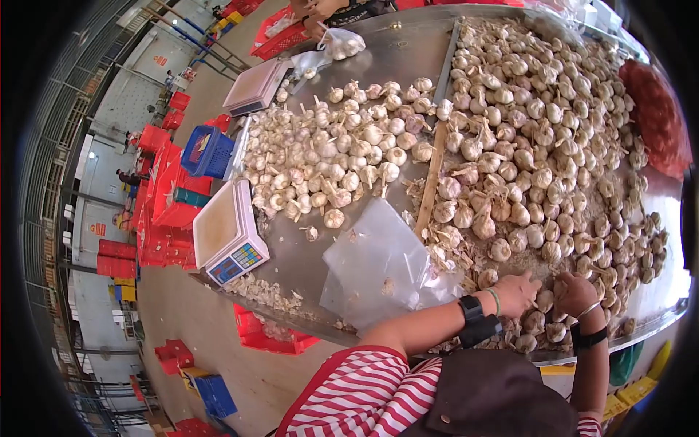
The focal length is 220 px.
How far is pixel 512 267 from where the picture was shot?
41.4 cm

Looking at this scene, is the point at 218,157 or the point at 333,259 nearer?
the point at 333,259

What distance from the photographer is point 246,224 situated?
2.160ft

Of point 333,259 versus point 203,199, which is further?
point 203,199

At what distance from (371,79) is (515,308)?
923 millimetres

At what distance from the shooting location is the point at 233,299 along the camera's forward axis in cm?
70.6

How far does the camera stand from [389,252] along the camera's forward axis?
49.5 cm

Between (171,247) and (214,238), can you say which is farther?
(171,247)

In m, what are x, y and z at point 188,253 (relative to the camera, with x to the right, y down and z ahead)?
(-1.801, 0.352, 1.857)

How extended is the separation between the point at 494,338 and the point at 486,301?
16.6cm

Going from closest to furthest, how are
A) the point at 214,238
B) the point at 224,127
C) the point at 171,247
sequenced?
the point at 214,238, the point at 224,127, the point at 171,247

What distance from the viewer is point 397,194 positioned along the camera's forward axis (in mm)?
567

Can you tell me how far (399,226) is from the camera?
506mm

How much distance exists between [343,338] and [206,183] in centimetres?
134.4

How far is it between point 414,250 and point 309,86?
32.95 inches

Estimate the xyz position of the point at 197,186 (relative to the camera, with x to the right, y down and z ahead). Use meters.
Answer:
(-1.028, -0.218, 1.153)

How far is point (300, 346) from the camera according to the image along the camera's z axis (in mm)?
1166

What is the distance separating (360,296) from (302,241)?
25.9cm

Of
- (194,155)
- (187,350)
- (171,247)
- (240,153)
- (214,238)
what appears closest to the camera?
(214,238)

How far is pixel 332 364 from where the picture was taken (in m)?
0.236

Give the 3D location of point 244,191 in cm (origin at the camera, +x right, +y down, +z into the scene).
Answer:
(-40.1, -10.2, 71.6)

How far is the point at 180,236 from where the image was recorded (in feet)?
5.863

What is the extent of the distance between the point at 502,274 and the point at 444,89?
20.56 inches
